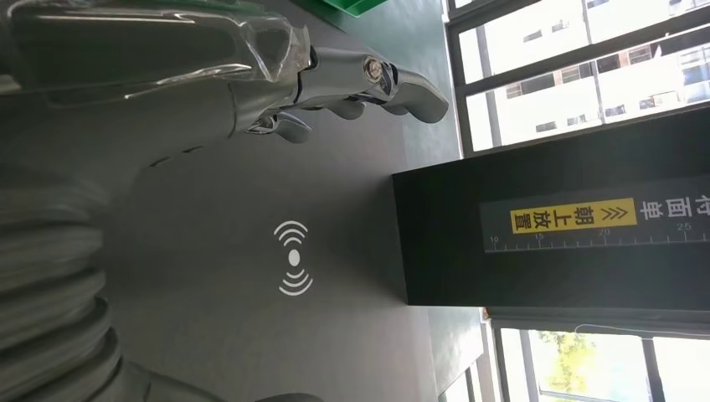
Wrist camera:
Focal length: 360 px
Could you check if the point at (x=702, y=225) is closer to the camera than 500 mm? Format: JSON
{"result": true}

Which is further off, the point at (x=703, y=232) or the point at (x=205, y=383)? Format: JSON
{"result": "point at (x=703, y=232)"}

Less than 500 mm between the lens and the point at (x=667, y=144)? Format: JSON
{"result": true}

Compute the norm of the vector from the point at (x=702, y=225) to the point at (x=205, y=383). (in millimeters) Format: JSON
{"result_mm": 347}

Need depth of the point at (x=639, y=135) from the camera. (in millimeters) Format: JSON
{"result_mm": 280}

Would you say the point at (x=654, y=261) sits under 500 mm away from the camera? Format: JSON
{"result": true}

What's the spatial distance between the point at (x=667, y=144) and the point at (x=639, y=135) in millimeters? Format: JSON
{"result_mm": 19}

